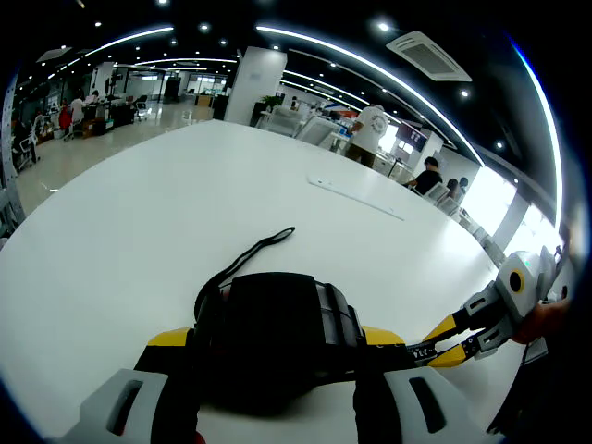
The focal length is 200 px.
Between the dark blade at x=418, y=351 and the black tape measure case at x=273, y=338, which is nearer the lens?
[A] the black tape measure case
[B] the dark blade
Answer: A
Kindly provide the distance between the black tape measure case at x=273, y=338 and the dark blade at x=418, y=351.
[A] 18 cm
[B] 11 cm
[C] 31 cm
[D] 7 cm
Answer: A
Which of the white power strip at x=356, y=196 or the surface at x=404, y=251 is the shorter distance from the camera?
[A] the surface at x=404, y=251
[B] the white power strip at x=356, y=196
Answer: A
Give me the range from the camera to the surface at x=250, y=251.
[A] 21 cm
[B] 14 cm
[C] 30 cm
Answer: A
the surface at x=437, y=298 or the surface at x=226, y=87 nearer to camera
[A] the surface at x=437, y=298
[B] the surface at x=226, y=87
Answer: A
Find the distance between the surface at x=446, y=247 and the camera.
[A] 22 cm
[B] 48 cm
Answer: B
